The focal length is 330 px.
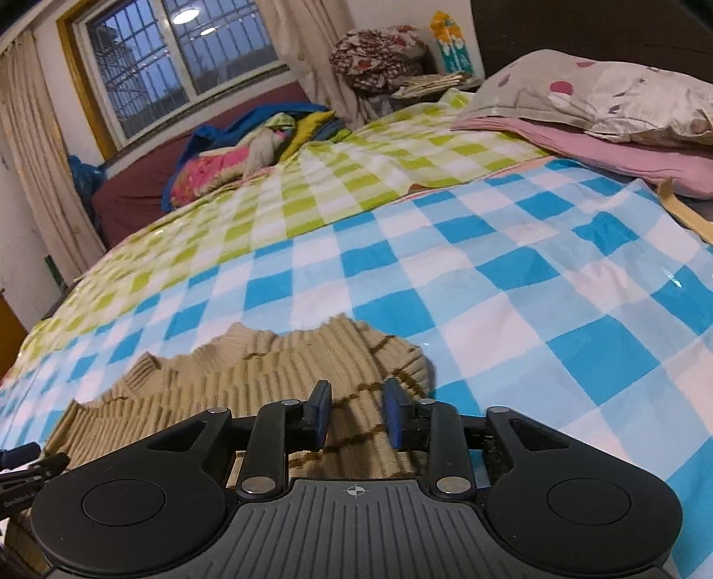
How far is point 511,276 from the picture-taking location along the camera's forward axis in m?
0.241

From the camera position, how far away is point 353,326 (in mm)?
198

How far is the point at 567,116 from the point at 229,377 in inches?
23.27

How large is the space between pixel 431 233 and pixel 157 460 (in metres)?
0.335

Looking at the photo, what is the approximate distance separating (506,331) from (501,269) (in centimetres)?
7.6

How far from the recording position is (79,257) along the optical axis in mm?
1605

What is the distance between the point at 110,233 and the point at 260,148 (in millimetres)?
1290

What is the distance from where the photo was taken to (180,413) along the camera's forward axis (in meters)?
0.192

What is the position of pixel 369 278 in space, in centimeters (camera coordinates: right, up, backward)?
(1.1, 2.8, -31.0)

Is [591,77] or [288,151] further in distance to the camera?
[288,151]

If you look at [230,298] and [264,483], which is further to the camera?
[230,298]

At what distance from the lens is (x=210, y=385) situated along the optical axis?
20.7cm

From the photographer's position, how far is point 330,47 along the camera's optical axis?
1446mm

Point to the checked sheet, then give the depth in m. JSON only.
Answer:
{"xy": [513, 285], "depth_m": 0.231}

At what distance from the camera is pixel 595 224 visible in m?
0.253

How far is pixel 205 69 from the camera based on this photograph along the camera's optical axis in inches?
63.18

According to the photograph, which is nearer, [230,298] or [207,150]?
[230,298]

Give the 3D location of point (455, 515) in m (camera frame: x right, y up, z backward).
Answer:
(0.017, -0.036, -0.048)
